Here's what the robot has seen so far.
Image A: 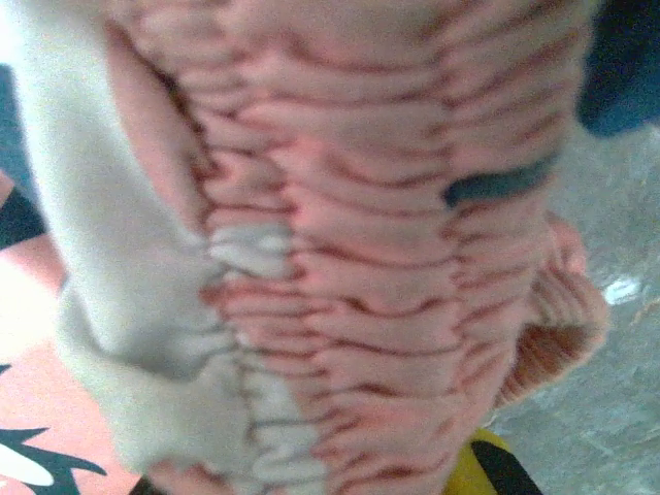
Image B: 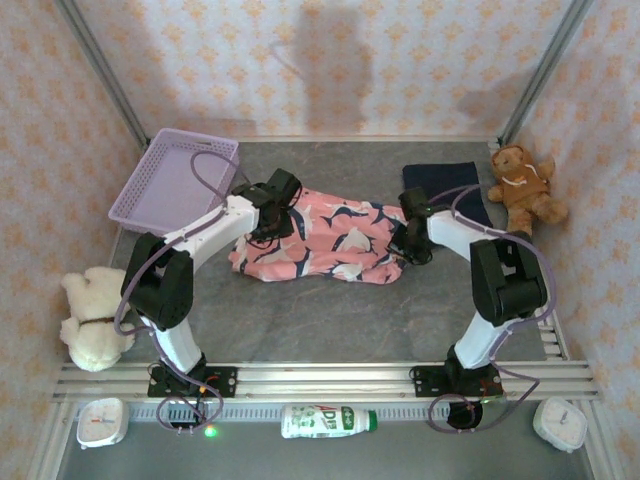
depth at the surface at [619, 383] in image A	85 millimetres.
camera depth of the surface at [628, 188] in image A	73 millimetres.
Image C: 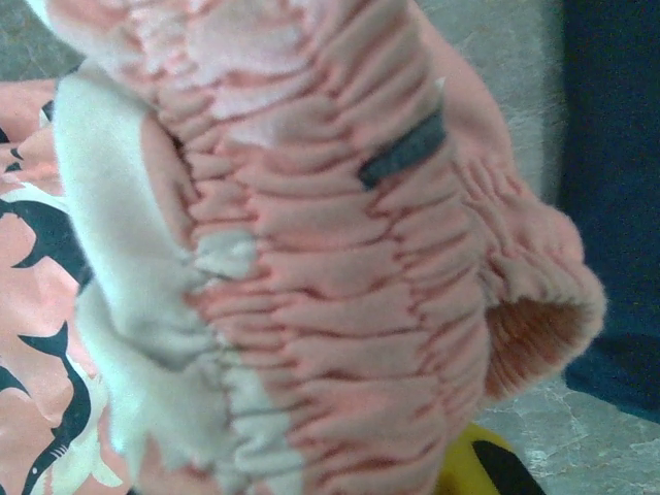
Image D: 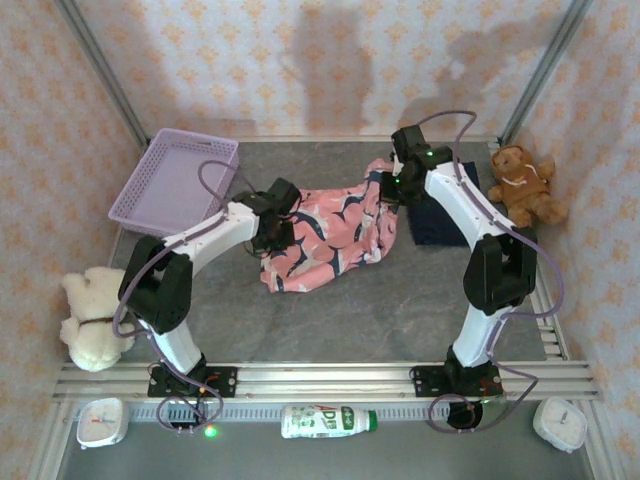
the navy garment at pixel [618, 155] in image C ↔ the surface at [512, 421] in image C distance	149 millimetres.
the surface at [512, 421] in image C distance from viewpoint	224 millimetres.
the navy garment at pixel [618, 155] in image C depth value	184 millimetres.
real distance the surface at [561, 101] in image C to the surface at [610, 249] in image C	78 millimetres.
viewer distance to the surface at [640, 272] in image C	178 millimetres.
